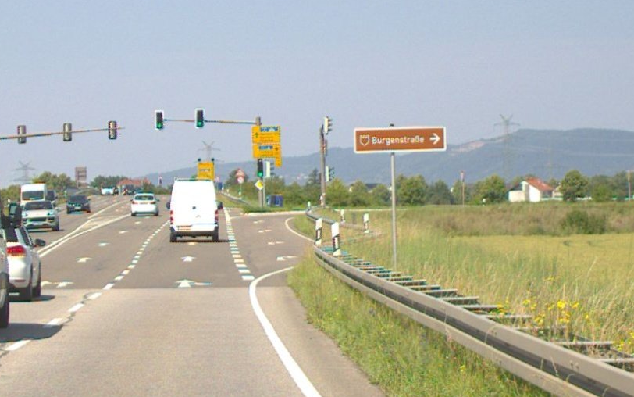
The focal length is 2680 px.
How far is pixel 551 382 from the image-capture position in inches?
632

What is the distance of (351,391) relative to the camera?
2261 centimetres

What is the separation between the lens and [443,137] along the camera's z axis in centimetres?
4385

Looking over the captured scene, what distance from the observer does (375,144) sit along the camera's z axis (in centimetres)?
4337

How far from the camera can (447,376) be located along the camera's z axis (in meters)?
21.9

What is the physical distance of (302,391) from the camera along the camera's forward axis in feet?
73.5

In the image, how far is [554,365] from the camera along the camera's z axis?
54.3ft

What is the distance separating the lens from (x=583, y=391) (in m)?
14.1
